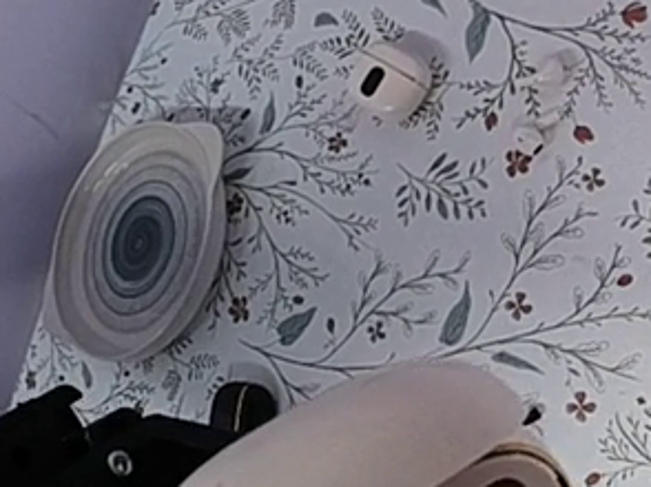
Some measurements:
**Let me know the depth of pixel column 342, row 479.**
roughly 3 inches

**If you measured straight from pixel column 517, row 337 to pixel column 572, row 125 with a ruler, what would you get?**
roughly 5 inches

**Please estimate how far pixel column 342, row 479 lies from pixel column 297, row 162.**
roughly 17 inches

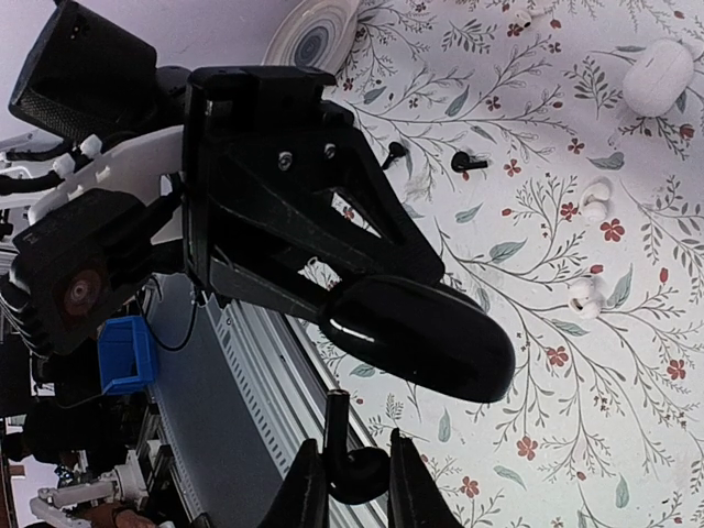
**Let me know the depth of pixel column 510, row 350.**
roughly 3 inches

**If you measured straight from pixel column 105, row 483 to pixel column 79, row 106 with a ruler, what would you get?**
roughly 43 inches

**Please estimate how far pixel column 510, row 350 lies from pixel column 266, row 342.**
roughly 16 inches

